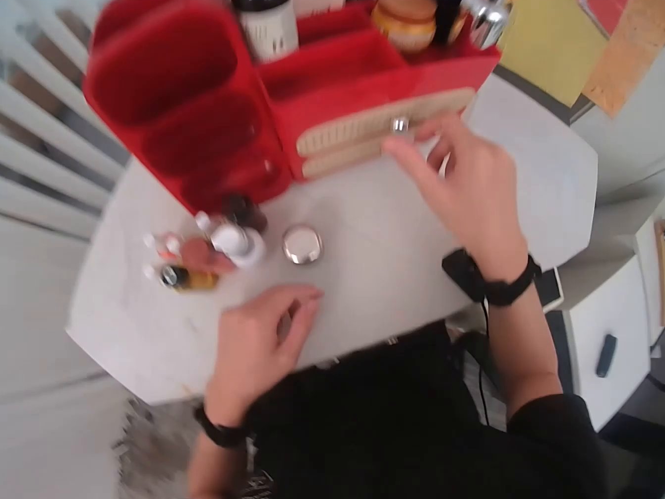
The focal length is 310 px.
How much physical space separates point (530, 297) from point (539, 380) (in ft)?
0.346

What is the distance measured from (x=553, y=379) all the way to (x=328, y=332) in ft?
1.011

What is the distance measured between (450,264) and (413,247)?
0.054 m

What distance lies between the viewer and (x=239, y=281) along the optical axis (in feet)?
1.192

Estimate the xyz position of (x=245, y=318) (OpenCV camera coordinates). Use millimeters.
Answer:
(-83, 64, 275)

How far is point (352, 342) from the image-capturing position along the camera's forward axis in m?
0.378

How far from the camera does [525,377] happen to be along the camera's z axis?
27.8 centimetres

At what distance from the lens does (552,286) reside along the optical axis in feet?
1.738

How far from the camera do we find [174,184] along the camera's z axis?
280 millimetres

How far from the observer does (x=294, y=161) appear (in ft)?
1.025

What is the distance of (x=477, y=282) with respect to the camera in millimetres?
296

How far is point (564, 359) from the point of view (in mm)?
570

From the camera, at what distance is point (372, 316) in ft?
1.219

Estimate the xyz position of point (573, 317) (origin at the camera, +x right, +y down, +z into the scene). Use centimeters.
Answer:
(55.1, 14.5, 51.9)

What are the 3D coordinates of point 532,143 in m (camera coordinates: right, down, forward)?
(0.305, -0.167, 0.372)
